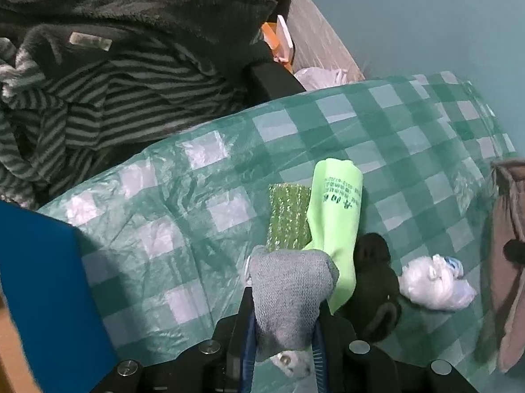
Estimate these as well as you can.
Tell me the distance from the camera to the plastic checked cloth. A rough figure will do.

0.22 meters

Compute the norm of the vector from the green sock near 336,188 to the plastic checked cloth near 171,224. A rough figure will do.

0.14 meters

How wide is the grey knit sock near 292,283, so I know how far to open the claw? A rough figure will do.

0.03 meters

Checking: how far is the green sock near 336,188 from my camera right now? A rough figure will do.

0.21 meters

